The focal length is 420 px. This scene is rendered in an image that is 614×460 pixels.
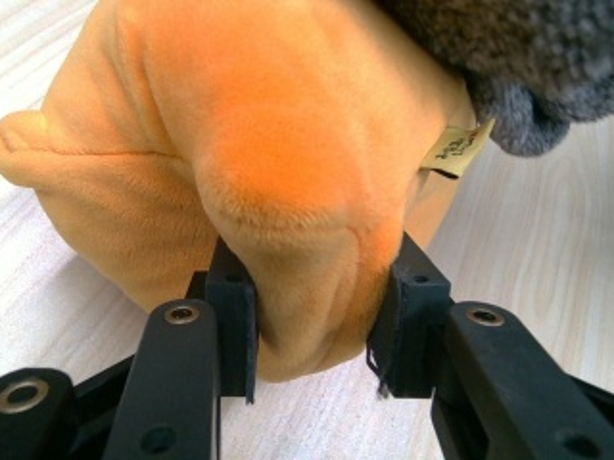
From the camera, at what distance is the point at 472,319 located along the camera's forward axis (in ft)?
0.238

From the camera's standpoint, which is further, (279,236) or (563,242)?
(563,242)

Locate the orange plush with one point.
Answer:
(298, 192)

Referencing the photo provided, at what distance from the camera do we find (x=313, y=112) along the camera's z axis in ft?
0.236

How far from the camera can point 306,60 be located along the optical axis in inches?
2.86

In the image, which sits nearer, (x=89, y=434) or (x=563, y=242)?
(x=89, y=434)

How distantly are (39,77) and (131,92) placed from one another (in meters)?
0.135

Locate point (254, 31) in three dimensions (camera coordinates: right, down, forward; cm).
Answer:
(-0.9, -3.4, 7.1)

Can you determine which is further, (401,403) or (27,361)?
(401,403)

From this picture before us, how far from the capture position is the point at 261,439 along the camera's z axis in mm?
138

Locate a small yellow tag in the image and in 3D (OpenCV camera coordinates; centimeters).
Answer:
(453,150), at (3.3, -1.8, 9.7)

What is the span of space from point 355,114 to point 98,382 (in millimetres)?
63

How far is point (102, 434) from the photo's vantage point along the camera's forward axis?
60 millimetres

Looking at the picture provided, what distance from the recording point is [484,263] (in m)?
0.211

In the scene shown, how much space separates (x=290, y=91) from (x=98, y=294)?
11.1 centimetres

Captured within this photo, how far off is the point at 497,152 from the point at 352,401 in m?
0.179

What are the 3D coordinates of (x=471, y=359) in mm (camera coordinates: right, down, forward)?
(25, 20, 65)

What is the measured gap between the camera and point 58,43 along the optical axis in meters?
0.190

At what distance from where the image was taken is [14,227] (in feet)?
0.469
